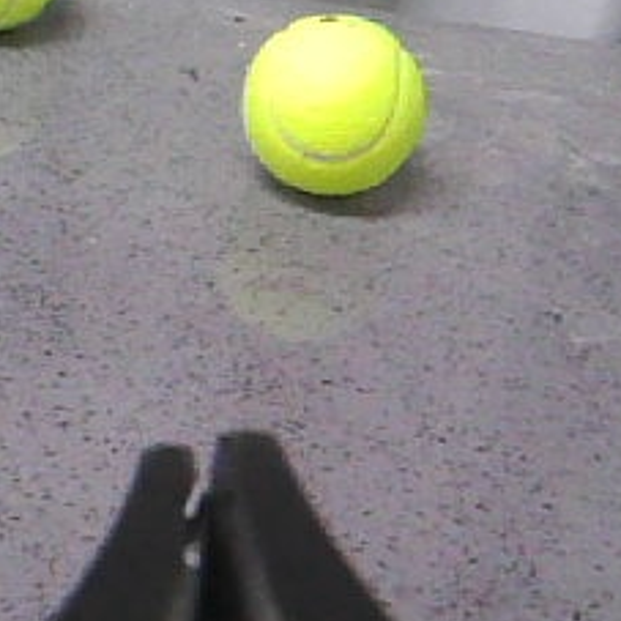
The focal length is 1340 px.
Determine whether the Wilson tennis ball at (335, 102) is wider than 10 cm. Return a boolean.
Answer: False
